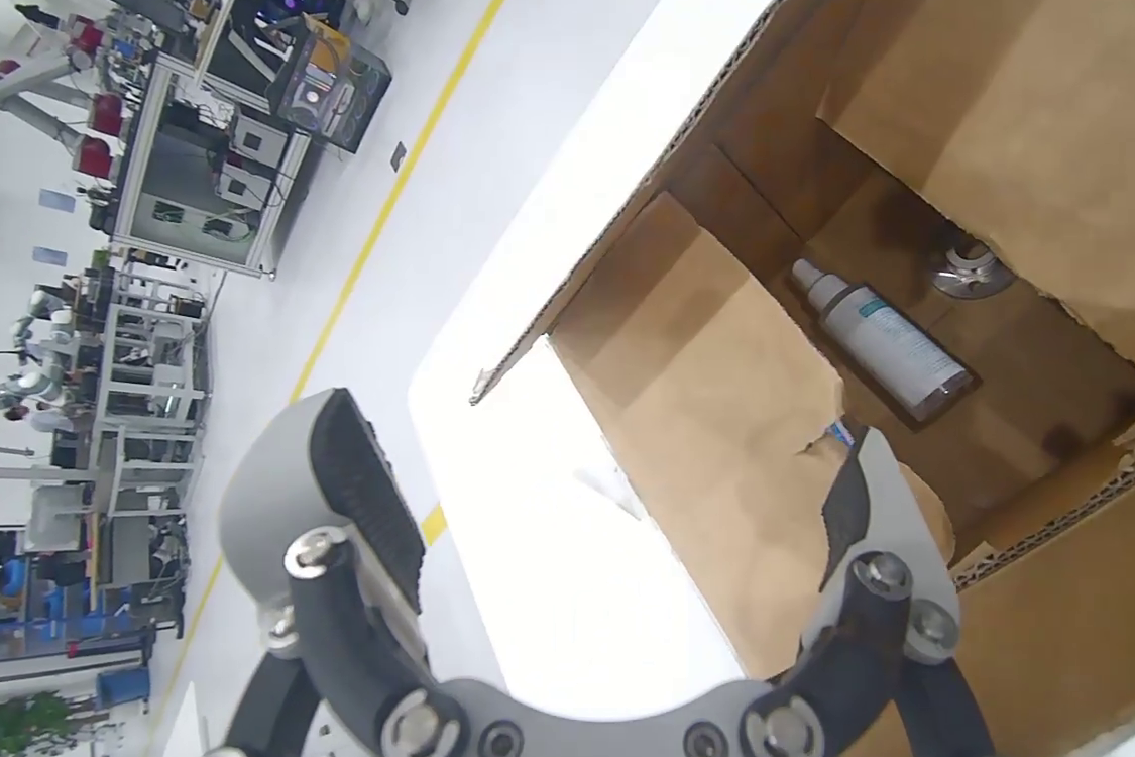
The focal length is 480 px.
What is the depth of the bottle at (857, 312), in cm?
34.4
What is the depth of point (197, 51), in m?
2.246
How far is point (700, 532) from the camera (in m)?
0.234
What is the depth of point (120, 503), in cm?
408.6
